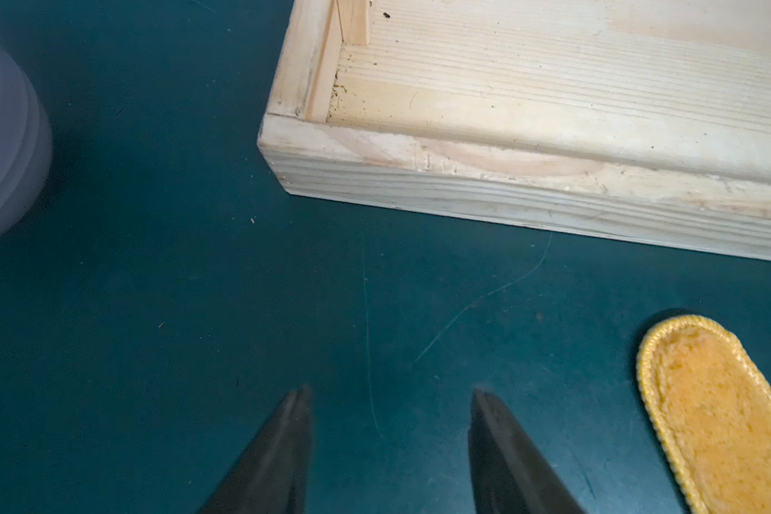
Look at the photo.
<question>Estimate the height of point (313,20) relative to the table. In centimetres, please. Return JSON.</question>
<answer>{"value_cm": 5.0}</answer>
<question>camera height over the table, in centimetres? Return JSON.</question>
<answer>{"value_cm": 19.3}</answer>
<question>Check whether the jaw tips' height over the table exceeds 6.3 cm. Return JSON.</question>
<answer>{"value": true}</answer>
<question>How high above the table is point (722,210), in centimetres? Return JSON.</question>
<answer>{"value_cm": 5.1}</answer>
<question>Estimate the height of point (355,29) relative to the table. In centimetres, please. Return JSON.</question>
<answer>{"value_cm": 1.8}</answer>
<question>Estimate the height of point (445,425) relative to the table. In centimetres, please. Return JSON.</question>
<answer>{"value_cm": 0.0}</answer>
